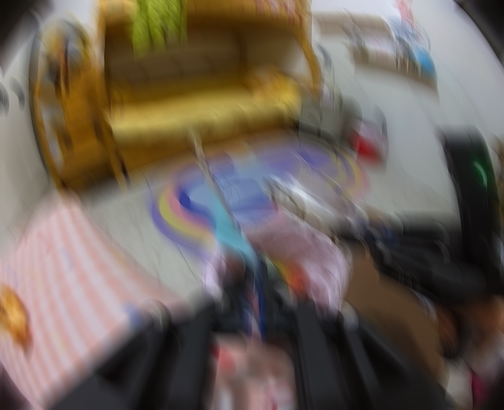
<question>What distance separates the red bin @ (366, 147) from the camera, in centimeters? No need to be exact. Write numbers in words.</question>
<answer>one hundred thirty-five centimetres</answer>
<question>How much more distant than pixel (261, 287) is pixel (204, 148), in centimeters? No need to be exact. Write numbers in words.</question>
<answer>one hundred twenty-one centimetres</answer>
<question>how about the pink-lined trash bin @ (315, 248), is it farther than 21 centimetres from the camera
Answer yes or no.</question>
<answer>yes</answer>
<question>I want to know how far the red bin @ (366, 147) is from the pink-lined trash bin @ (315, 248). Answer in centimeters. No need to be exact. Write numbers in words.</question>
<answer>one hundred thirty-nine centimetres</answer>
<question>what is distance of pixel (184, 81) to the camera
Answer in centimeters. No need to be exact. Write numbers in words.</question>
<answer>two hundred four centimetres</answer>
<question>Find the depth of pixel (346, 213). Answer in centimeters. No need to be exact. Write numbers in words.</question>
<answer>seventeen centimetres</answer>
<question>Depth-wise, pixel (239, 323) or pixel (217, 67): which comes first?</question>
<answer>pixel (239, 323)</answer>
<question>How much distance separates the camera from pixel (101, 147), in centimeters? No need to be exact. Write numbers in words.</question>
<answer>ninety-one centimetres</answer>
